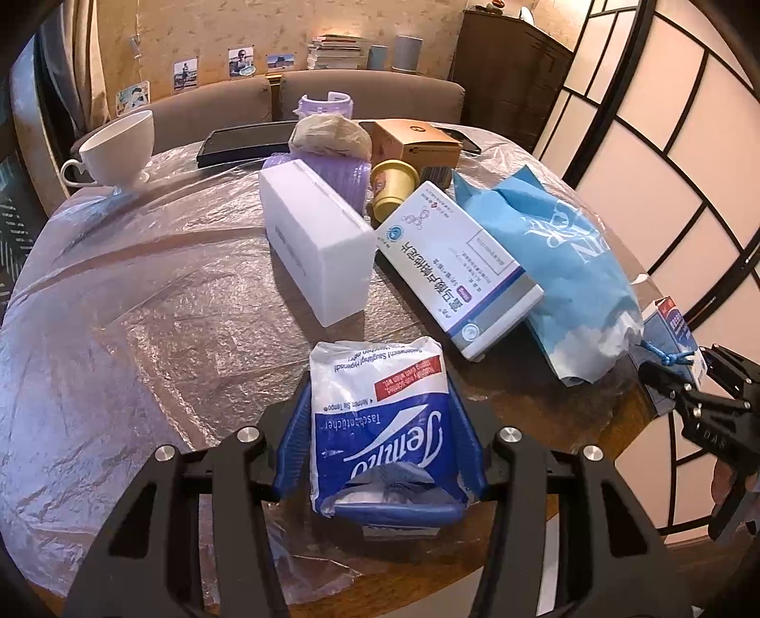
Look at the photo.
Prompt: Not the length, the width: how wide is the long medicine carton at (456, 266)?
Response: Around 5.0cm

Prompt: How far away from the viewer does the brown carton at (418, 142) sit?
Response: Around 19.2cm

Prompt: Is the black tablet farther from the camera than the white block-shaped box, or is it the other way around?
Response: The black tablet

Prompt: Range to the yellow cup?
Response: Around 18.3cm

